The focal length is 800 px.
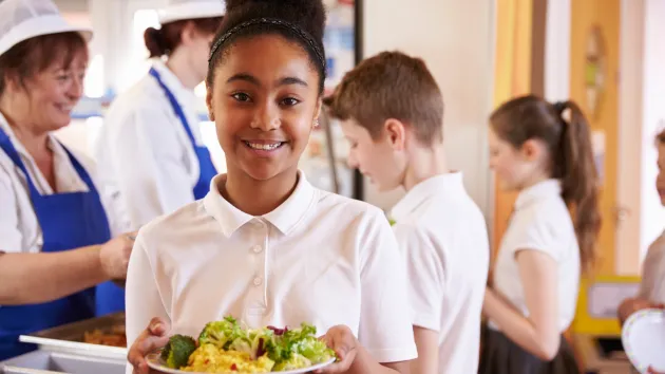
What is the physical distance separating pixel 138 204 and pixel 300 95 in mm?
1076

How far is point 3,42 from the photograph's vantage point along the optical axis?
168 centimetres

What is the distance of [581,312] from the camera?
10.3 feet

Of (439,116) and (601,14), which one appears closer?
(439,116)

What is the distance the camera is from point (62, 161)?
181 centimetres

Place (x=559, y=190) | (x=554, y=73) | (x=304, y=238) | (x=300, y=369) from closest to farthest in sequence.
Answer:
(x=300, y=369), (x=304, y=238), (x=559, y=190), (x=554, y=73)

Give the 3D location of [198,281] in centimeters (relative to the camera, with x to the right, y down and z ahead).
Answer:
(-17, 12, 102)

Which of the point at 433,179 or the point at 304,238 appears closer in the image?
the point at 304,238

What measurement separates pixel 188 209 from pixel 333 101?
0.58 m

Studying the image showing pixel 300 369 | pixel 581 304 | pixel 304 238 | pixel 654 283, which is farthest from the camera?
pixel 581 304

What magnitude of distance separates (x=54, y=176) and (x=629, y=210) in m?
3.35

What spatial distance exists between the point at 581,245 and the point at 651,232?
1.97m

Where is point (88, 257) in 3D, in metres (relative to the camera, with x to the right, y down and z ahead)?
(-0.47, 0.13, 1.53)

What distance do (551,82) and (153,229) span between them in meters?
3.03

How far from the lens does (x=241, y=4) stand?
3.48 feet

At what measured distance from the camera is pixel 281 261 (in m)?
1.02

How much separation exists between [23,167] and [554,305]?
134 cm

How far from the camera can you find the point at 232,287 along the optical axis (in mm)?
1008

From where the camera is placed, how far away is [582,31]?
4.13 meters

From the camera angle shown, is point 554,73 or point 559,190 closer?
point 559,190

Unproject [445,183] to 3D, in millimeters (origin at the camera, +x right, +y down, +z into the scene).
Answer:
(213, -7, 1501)

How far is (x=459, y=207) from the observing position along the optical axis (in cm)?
150

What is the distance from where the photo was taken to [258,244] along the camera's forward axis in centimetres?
103
